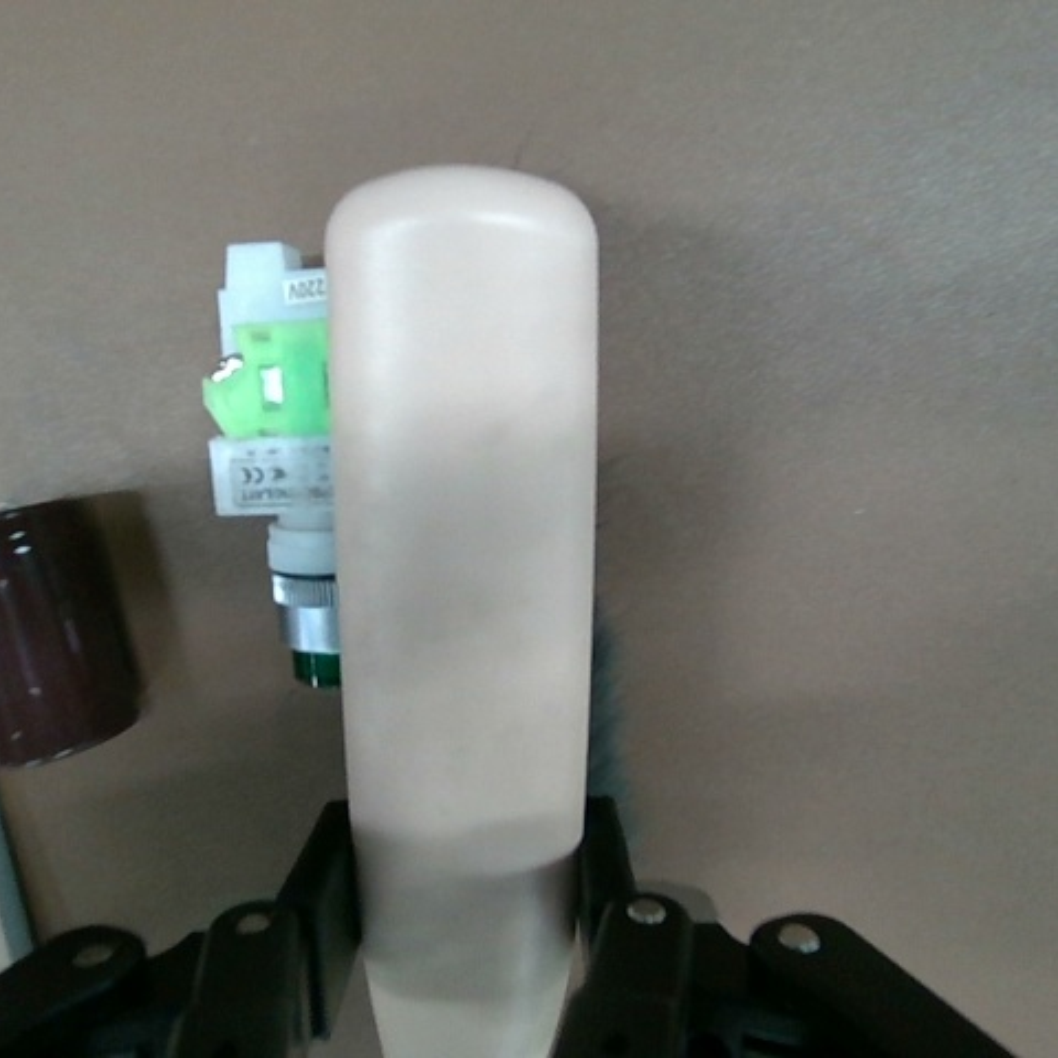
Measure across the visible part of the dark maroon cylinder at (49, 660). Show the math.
True size ≈ 5.1 cm
Opposite edges: (1, 512), (78, 749)
Size in the image = √((78 - 1)² + (749 - 512)²) = 249 px
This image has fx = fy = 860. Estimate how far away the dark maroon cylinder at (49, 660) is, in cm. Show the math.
Depth = focal length × true size / size in the image = 860 × 5.1 / 249 = 17.6 cm
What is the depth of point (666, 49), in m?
0.16
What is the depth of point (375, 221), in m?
0.12
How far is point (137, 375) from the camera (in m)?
0.18
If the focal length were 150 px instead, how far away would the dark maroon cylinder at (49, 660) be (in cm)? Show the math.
Depth = focal length × true size / size in the image = 150 × 5.1 / 249 = 3.1 cm
